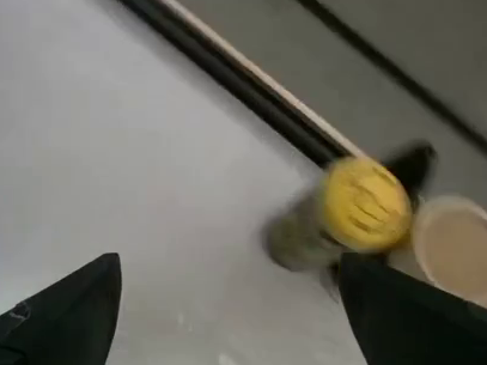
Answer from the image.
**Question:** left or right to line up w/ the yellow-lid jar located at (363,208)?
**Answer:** right

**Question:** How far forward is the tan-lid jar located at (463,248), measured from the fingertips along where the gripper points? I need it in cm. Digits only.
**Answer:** 9.0

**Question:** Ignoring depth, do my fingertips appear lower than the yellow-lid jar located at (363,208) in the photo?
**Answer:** yes

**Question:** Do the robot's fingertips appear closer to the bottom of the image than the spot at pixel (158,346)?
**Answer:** no

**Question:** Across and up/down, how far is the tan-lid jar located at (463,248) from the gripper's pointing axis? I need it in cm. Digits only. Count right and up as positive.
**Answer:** (+12.9, -3.6)

